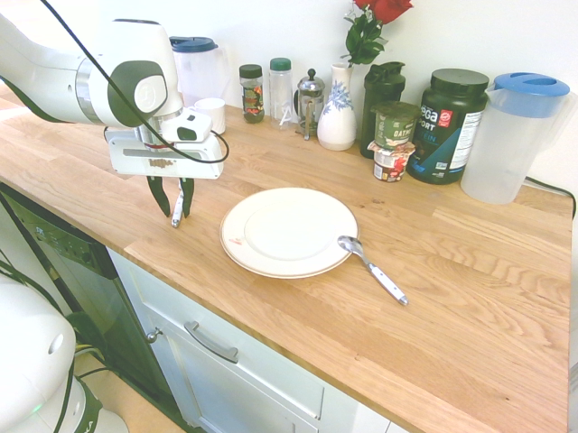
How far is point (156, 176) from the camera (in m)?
0.66
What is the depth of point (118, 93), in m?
0.45
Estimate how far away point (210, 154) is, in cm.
60.8
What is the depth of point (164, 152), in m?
0.62
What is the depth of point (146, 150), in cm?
62.3
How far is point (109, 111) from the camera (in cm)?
45.8
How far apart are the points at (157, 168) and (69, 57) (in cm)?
21.9
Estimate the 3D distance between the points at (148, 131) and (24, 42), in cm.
18.3
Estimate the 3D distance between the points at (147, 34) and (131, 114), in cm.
12.2
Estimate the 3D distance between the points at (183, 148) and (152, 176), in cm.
10.1
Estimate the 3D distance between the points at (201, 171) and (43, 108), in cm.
24.3
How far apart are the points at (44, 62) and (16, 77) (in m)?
0.04
